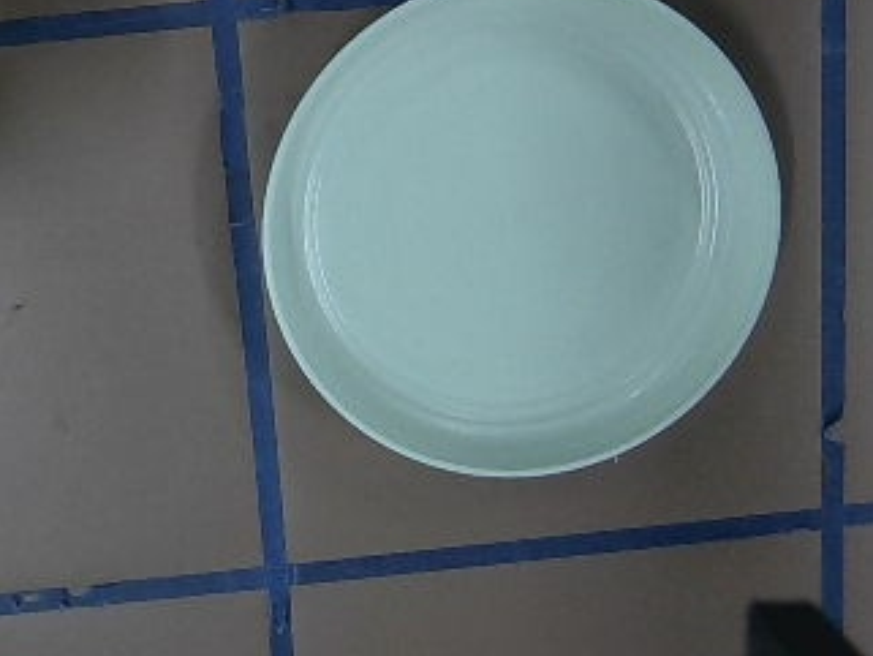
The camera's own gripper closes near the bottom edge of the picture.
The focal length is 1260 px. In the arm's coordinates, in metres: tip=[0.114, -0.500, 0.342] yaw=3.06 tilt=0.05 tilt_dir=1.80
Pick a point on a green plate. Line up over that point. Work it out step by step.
Green plate: pixel (523, 213)
Where the gripper would land: (281, 209)
Error right in the image ≈ 0.097 m
Error up in the image ≈ -0.006 m
Image right, in the arm's axes = (cos(yaw), sin(yaw)) = (cos(3.06), sin(3.06)) = (-0.997, 0.082)
Image up, in the arm's axes = (-sin(yaw), cos(yaw)) = (-0.082, -0.997)
Move = error right × image right + error up × image up = 0.097 × (-0.997, 0.082) + (-0.006) × (-0.082, -0.997) = (-0.096, 0.014) m
Goal = tip + move = (0.114, -0.500) + (-0.096, 0.014) = (0.018, -0.486) m
Distance to move = √((-0.096)² + 0.014²) = 0.097 m
Lined up to begin with (within 0.02 m)? 0.097 ≥ 0.02, so no
